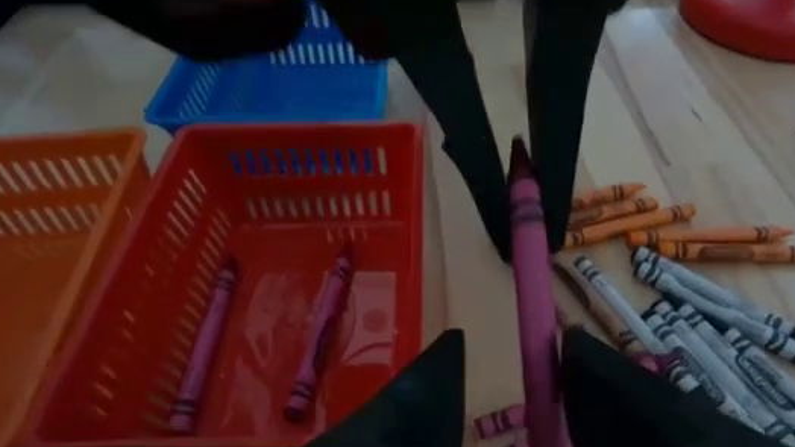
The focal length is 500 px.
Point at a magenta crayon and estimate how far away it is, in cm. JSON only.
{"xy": [546, 435], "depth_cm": 10.3}
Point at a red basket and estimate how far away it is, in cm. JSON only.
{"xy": [270, 193], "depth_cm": 24.9}
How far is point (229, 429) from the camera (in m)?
0.193
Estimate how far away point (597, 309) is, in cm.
23.1
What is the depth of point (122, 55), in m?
0.370
